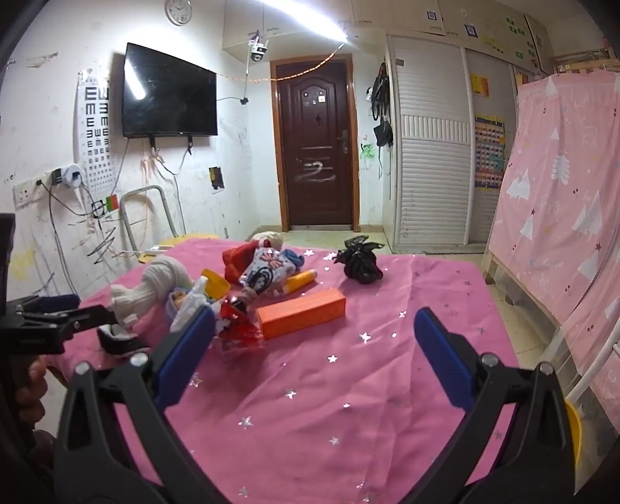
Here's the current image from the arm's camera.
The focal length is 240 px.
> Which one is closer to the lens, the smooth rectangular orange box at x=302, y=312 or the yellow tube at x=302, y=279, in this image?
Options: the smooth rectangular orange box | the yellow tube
the smooth rectangular orange box
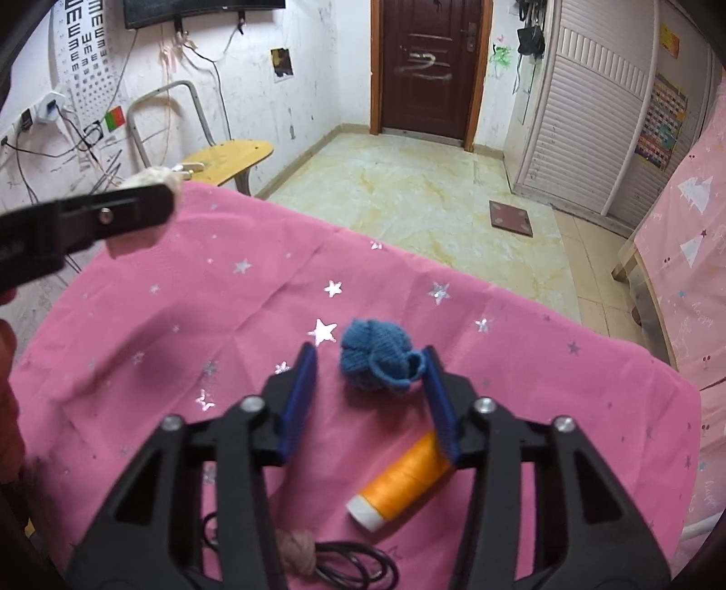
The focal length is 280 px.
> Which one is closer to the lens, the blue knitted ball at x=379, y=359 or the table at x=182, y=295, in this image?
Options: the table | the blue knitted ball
the blue knitted ball
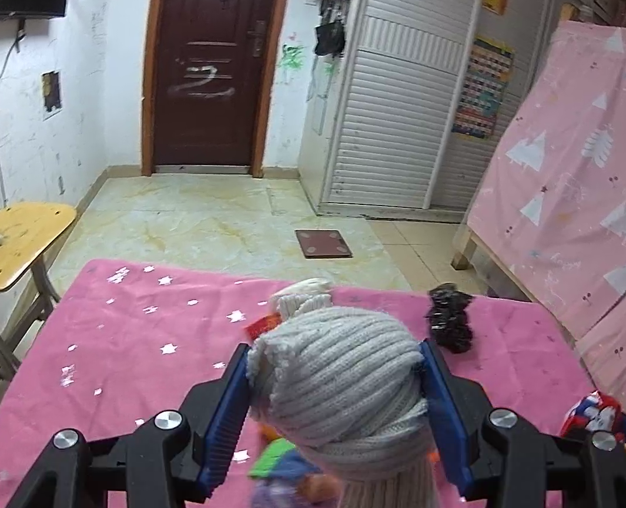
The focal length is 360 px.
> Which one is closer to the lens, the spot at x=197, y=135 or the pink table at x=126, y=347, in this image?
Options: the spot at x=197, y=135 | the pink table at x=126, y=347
the pink table at x=126, y=347
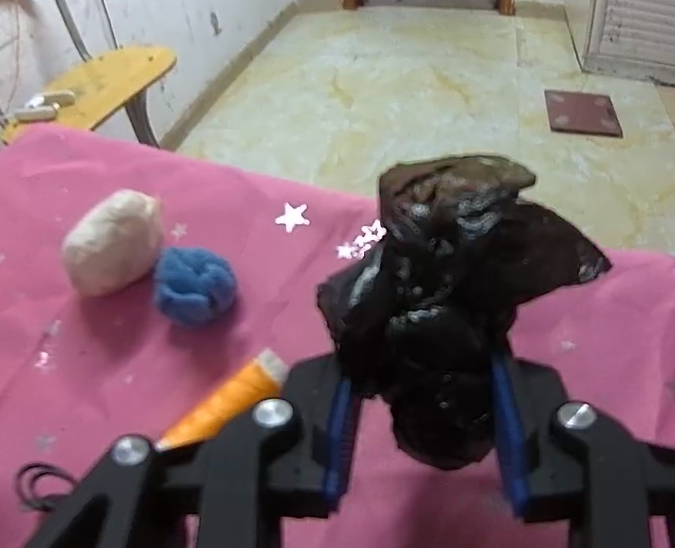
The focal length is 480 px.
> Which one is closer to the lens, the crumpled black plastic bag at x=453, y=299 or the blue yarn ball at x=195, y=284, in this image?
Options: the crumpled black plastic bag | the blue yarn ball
the crumpled black plastic bag
